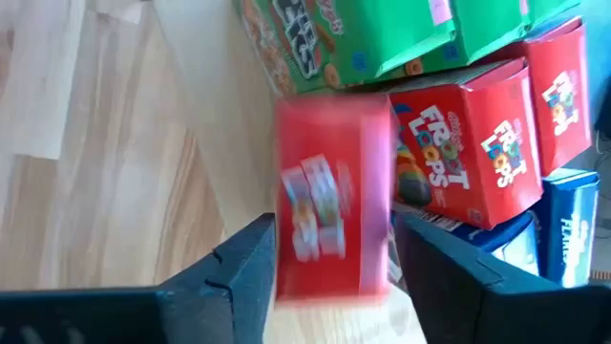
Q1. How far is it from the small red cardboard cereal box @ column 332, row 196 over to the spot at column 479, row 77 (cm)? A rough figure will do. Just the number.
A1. 9

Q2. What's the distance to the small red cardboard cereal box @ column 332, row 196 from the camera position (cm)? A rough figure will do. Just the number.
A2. 10

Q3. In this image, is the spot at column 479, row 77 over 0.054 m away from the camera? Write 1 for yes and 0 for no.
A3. 1

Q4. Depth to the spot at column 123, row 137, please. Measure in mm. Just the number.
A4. 308

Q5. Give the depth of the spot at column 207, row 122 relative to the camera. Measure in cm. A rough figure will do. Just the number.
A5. 20

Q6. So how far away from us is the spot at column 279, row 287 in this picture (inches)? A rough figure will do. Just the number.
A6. 4

